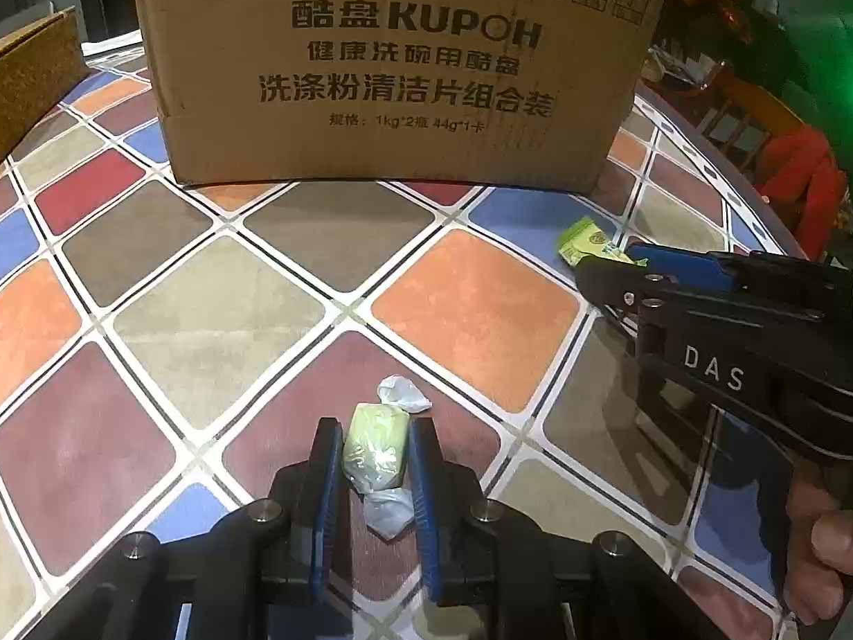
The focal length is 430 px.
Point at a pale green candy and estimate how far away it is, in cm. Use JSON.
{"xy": [376, 449], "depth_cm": 11.4}
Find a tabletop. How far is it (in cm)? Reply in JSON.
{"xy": [214, 323], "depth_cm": 15.3}
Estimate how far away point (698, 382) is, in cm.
8.5
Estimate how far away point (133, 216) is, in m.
0.190
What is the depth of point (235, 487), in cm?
11.8
